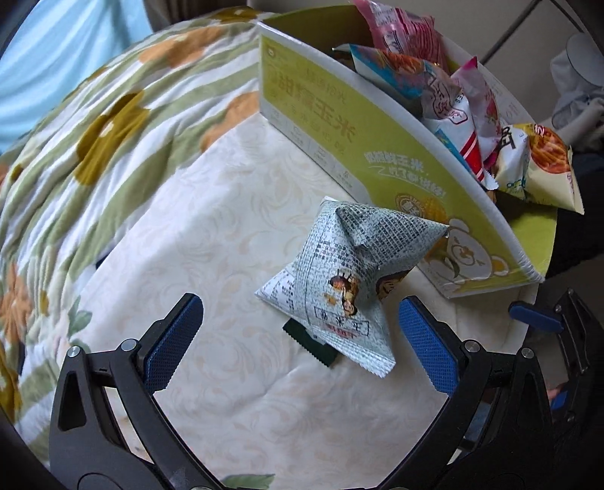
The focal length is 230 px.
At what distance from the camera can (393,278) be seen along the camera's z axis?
0.170 metres

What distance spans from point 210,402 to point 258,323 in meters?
0.102

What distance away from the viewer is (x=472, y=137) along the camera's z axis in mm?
127

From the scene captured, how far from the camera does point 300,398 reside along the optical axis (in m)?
0.183

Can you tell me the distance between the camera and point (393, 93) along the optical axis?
123mm

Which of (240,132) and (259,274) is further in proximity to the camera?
(240,132)

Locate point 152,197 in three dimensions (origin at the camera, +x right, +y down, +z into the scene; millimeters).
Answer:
(-329, -75, 434)

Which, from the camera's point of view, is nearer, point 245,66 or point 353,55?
point 353,55

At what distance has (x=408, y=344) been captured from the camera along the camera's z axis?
0.211 m

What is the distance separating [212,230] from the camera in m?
0.225

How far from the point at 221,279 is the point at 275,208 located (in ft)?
0.298

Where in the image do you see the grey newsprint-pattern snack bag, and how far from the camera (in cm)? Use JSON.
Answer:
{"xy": [340, 264], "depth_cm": 14.1}

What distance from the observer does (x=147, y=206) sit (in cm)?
42.6

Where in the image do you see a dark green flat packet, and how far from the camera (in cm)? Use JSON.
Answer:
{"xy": [313, 345], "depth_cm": 19.9}

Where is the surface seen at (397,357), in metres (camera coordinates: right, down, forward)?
(0.102, 0.134, 0.206)

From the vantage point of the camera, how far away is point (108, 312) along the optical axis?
178 mm

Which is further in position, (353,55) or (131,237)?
(131,237)

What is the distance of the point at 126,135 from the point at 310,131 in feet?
1.760

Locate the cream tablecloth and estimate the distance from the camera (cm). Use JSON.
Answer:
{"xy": [234, 234], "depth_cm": 22.7}

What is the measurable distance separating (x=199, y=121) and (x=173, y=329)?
1.828 ft

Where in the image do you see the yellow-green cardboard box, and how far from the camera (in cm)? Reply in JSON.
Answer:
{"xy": [378, 151], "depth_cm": 16.6}
